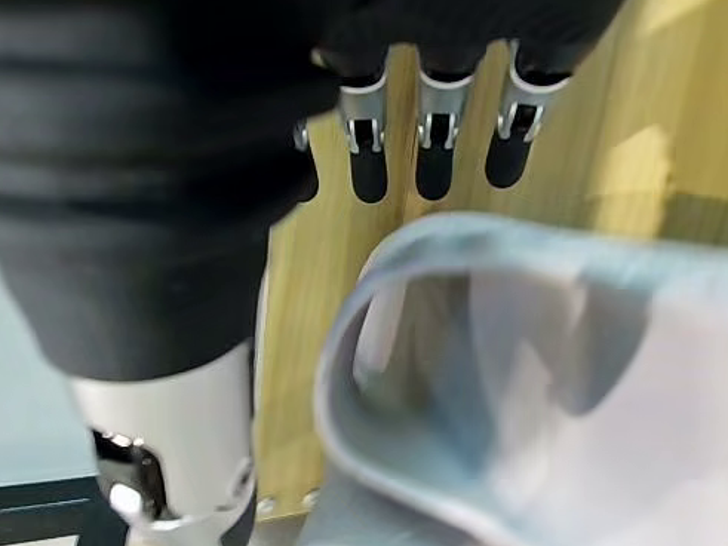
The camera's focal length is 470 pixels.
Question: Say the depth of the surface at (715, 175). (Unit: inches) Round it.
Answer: 7 in

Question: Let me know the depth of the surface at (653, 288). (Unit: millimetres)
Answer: 145 mm

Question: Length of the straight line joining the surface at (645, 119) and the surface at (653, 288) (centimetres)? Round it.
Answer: 7 cm

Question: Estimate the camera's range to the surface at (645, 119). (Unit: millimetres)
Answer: 176 mm

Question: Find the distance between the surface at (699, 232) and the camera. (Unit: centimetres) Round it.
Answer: 17 cm

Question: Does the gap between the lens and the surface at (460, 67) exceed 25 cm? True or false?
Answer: false

